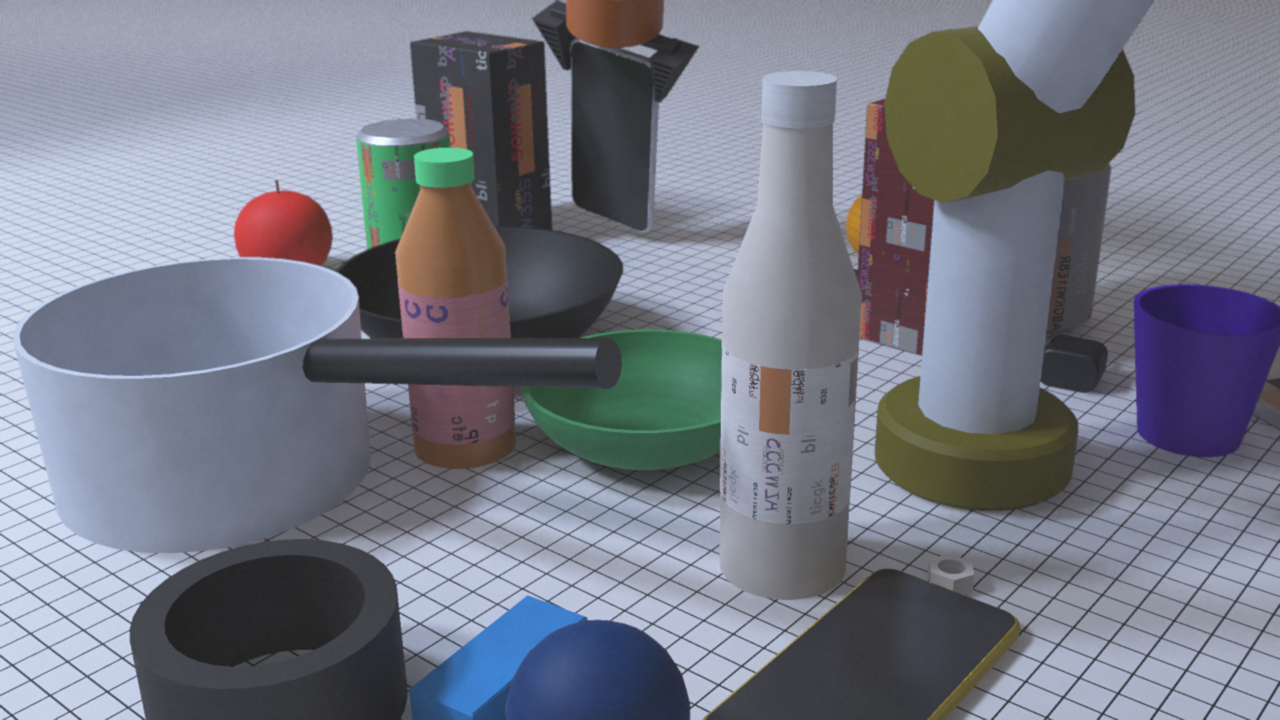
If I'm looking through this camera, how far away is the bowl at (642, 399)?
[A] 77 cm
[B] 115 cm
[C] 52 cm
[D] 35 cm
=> A
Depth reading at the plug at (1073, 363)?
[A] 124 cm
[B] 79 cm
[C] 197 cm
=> B
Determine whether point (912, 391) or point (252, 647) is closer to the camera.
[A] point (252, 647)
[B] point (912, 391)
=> A
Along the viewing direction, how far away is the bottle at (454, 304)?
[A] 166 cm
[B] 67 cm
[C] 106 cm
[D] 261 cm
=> B
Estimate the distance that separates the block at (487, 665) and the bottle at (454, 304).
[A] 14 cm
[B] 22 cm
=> B
